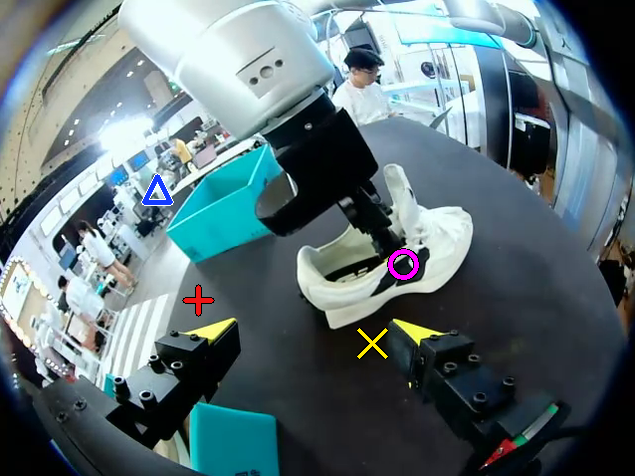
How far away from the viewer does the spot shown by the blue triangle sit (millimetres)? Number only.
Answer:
3791
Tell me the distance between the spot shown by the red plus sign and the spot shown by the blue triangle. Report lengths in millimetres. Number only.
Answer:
4974
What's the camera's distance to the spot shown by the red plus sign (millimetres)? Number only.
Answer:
437
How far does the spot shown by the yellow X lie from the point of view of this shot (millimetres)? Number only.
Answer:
251
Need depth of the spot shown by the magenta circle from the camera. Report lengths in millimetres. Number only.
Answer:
245
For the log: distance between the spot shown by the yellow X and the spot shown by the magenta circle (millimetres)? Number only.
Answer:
113
